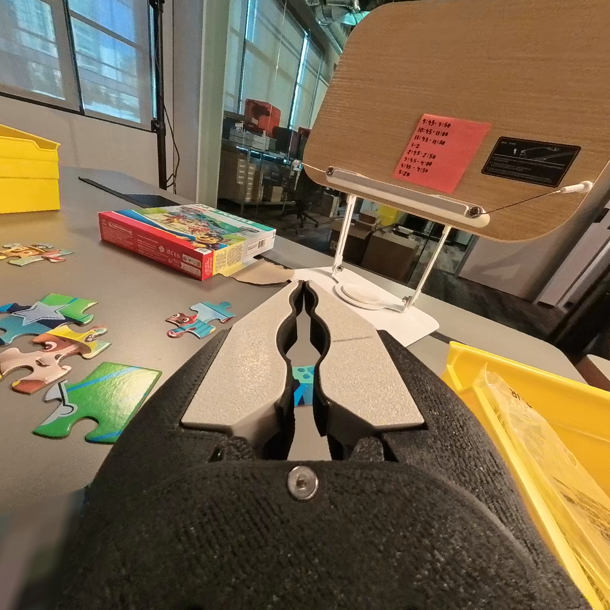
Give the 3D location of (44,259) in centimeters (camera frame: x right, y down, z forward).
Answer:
(-30.4, -5.3, 29.9)

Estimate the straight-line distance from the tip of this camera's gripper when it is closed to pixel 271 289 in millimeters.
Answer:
224

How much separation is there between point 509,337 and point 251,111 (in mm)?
4322

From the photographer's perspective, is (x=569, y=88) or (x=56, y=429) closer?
(x=56, y=429)

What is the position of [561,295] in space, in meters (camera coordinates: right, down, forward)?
(3.178, -0.112, 3.166)

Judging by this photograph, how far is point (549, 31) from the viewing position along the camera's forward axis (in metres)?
0.256

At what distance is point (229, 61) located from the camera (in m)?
3.420

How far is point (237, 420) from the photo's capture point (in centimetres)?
6.5

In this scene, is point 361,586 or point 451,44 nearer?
point 361,586

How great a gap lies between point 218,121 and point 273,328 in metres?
3.912

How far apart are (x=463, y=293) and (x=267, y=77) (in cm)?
438.8

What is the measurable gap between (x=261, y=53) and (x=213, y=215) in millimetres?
4890

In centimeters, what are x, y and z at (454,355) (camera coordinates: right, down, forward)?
(8.2, 2.8, 14.0)

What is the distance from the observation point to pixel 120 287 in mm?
289

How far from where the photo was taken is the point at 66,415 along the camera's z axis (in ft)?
0.517

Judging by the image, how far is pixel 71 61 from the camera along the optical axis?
2.195 m

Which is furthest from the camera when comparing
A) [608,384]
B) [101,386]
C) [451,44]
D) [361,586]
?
[608,384]

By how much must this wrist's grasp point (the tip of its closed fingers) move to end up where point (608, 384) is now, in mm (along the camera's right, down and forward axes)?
(422, 124, 202)

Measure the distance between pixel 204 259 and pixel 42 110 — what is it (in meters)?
3.122

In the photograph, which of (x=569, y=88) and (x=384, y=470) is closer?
(x=384, y=470)

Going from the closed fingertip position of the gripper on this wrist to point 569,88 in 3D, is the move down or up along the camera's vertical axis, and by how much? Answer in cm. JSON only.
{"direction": "up", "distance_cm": 19.7}

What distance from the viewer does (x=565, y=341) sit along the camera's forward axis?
2.124 metres

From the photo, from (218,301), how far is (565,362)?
0.529 m

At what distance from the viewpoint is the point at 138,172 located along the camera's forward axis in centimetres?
291.4

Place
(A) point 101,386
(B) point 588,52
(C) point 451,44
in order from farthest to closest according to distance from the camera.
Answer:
1. (C) point 451,44
2. (B) point 588,52
3. (A) point 101,386

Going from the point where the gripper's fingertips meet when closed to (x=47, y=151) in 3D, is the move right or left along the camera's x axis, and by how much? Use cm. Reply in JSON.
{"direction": "left", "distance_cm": 38.4}

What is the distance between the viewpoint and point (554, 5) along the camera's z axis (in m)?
0.254
